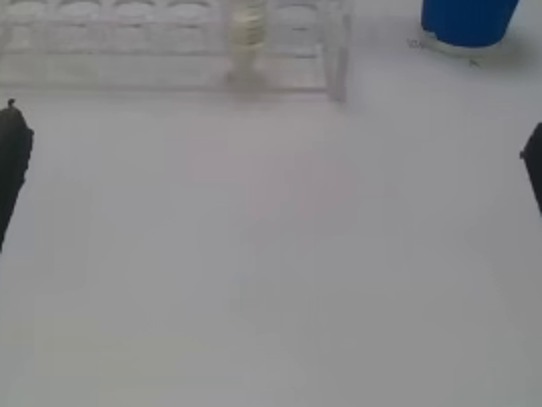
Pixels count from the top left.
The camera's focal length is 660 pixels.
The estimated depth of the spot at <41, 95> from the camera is 15.8 inches.
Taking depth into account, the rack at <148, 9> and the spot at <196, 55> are 1.7 inches apart.
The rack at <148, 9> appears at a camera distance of 15.2 inches.
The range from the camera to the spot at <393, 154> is 14.9 inches.
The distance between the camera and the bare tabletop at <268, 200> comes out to 13.5 inches.
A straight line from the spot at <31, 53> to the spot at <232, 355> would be 10.5 inches long.
